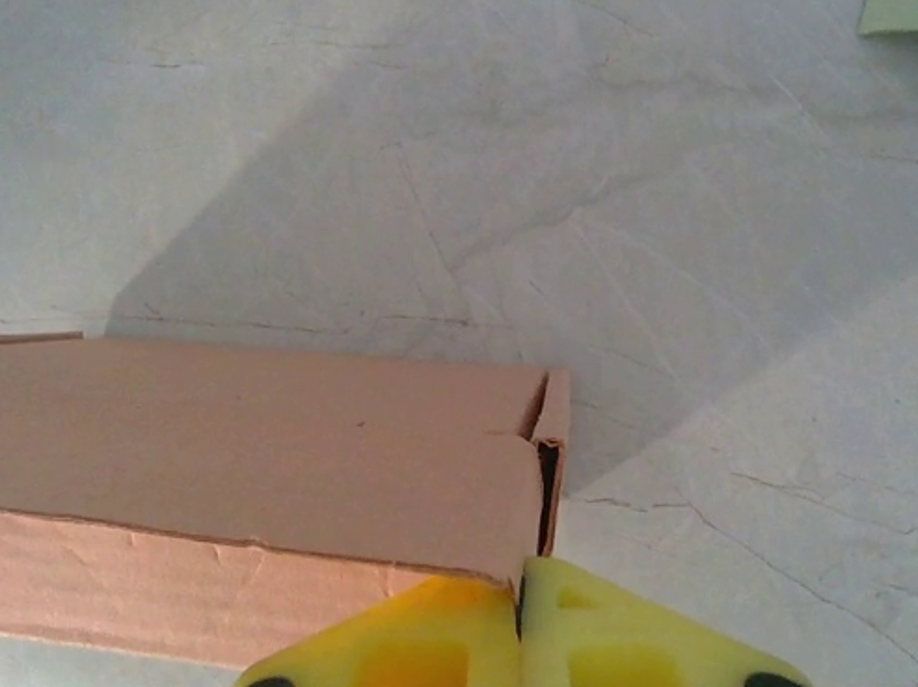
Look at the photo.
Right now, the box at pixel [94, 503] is 6 centimeters from the gripper tips.
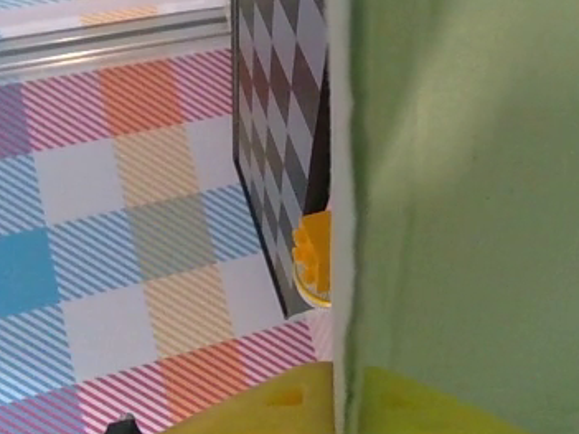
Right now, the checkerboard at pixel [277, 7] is 31 centimeters from the gripper tips.
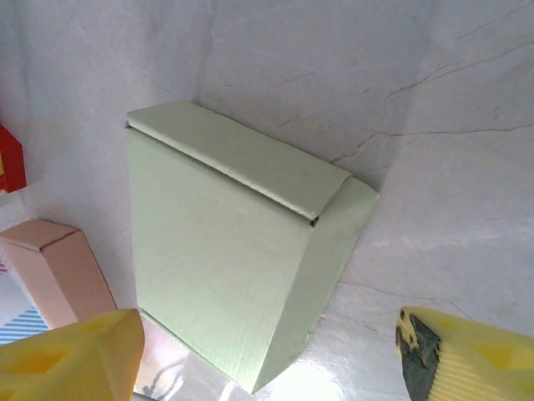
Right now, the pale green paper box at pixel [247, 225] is 5 centimeters from the gripper tips.
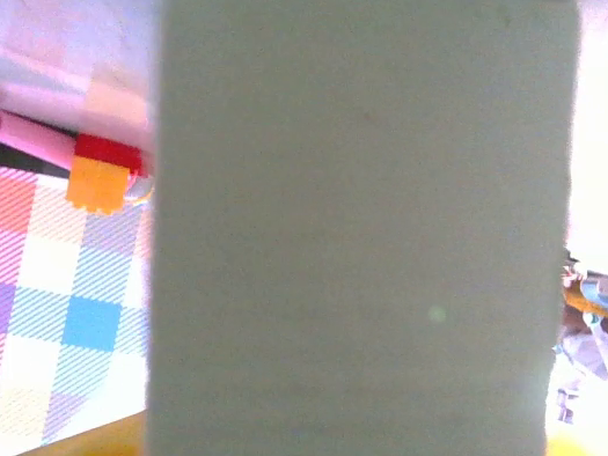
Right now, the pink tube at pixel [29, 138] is 35 centimeters from the gripper tips.
